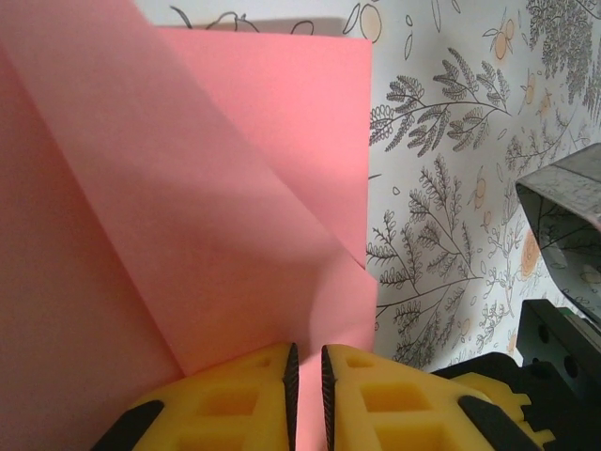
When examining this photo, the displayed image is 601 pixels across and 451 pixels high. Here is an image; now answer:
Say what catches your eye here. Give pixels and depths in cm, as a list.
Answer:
- paper (216, 188): 7.7 cm

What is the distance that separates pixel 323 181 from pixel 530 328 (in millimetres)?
103

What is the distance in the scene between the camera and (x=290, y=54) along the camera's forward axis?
7.8 cm

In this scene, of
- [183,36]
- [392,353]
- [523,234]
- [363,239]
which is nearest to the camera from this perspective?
[183,36]

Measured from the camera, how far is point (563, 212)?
85 mm

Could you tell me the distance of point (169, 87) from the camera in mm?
65

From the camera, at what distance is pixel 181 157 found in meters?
0.070

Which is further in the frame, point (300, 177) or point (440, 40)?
point (440, 40)

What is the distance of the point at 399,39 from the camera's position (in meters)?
0.106

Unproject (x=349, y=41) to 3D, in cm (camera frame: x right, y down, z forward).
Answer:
(1.1, -4.4, 8.8)

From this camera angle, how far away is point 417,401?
0.226ft

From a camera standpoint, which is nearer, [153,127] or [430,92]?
[153,127]

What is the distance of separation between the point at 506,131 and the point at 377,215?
0.105 meters

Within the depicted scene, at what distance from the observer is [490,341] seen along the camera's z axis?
0.704 feet

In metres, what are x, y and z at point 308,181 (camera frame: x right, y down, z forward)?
(0.001, -0.011, 0.094)

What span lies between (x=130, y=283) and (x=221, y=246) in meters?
0.020

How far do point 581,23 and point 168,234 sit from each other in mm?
285

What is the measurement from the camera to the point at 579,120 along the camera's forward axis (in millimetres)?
268
